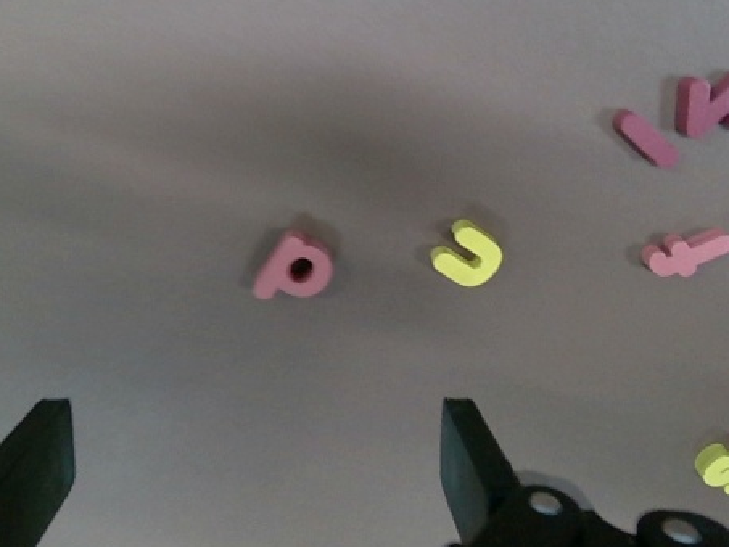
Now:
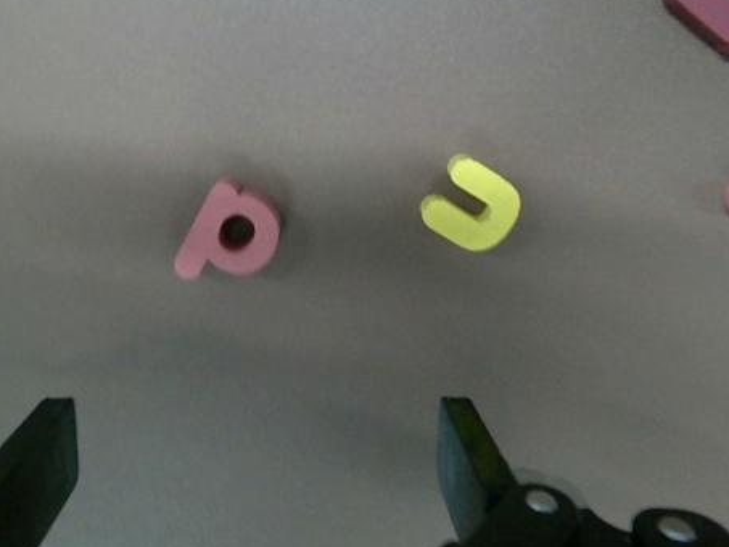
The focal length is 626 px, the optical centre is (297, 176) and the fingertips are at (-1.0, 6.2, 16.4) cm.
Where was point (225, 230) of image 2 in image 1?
[292, 267]
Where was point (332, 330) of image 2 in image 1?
[363, 337]
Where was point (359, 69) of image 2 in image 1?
[394, 159]
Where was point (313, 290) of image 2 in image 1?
[351, 308]
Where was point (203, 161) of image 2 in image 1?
[278, 216]
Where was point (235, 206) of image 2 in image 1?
[301, 252]
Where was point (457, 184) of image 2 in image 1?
[459, 242]
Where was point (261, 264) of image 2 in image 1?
[317, 291]
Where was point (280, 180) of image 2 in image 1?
[333, 232]
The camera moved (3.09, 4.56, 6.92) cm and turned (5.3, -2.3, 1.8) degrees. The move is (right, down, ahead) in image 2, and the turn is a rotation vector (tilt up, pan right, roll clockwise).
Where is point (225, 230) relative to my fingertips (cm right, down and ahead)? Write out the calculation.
Match in image 1: (292, 267)
Lens distortion: small
With the camera's turn undone = (292, 267) rotated by (-5.3, 2.3, -1.8) degrees = (321, 327)
Parallax in y = 327 - 230 = 97 px
Pixels from centre = 327 - 176 = 151 px
Depth = (focal length × move down - pixels from centre × move ahead) / parallax = (626 × 4.56 - 151 × 6.92) / 97 = (2854.56 - 1044.92) / 97 = 1809.64 / 97 = 18.7 cm
Right of the camera = (x - centre x) × depth / focal length = (225 - 297) × 18.7 / 626 = -2.2 cm
Down from the camera = (y - centre y) × depth / focal length = (230 - 176) × 18.7 / 626 = 1.6 cm
From the fingertips = (right, down, depth) - fingertips = (-2.2, 1.6, 18.7) - (-1.0, 6.2, 16.4) = (-1.2, -4.6, 2.3) cm
If I closed now, would that point be between the fingertips? no
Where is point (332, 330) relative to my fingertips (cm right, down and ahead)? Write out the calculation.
Match in image 1: (363, 337)
Lens distortion: small
With the camera's turn undone = (363, 337) rotated by (-5.3, 2.3, -1.8) degrees = (397, 399)
Parallax in y = 399 - 330 = 69 px
Pixels from centre = 399 - 176 = 223 px
Depth = (focal length × move down - pixels from centre × move ahead) / parallax = (626 × 4.56 - 223 × 6.92) / 69 = (2854.56 - 1543.16) / 69 = 1311.4 / 69 = 19.0 cm
Right of the camera = (x - centre x) × depth / focal length = (332 - 297) × 19.0 / 626 = 1.1 cm
Down from the camera = (y - centre y) × depth / focal length = (330 - 176) × 19.0 / 626 = 4.7 cm
From the fingertips = (right, down, depth) - fingertips = (1.1, 4.7, 19.0) - (-1.0, 6.2, 16.4) = (2.1, -1.5, 2.6) cm
If I closed now, would that point be between the fingertips? no
